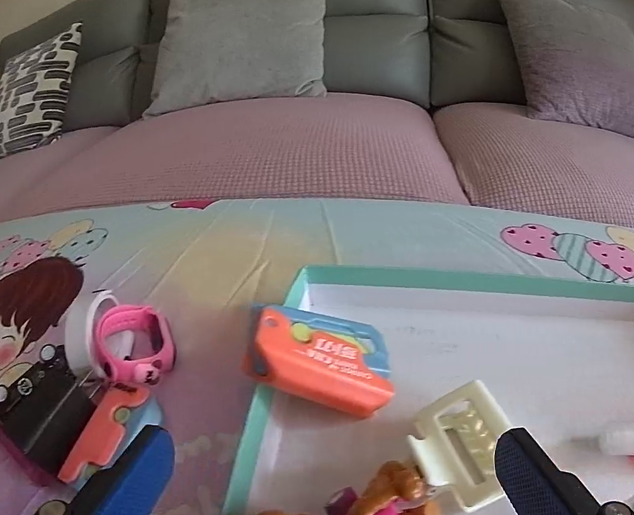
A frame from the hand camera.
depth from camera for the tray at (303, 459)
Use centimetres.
Close to 16.2 centimetres.
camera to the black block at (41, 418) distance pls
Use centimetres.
Approximately 14.8 centimetres.
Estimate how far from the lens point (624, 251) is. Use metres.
It's roughly 0.276 metres from the lens.
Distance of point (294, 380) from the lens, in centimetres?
Point (294, 380) sits about 15.7 centimetres away.
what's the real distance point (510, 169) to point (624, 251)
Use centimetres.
Looks like 20.9 centimetres.
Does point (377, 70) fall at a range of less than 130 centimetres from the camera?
yep
